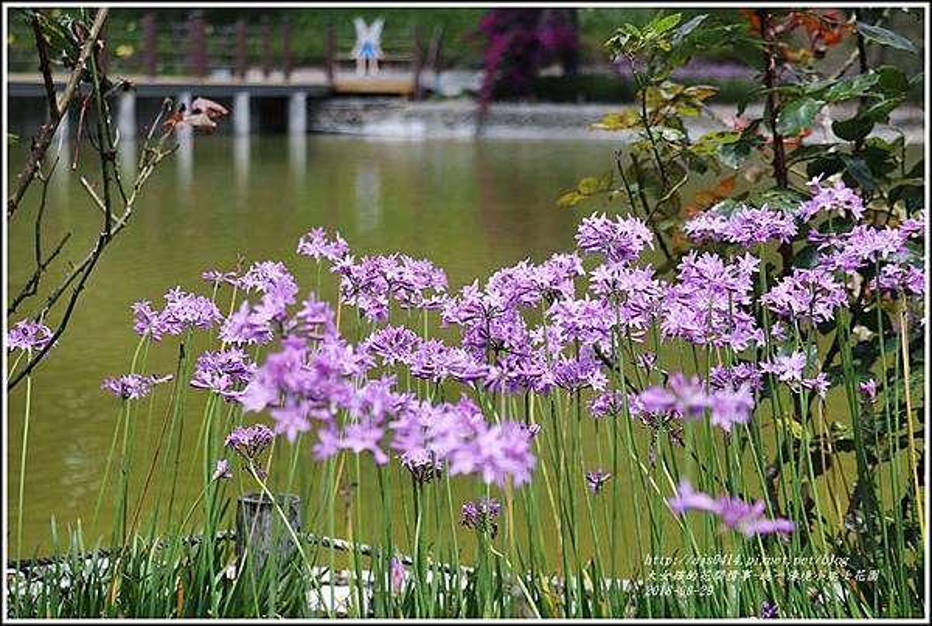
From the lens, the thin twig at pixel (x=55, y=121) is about 1.81 m away.
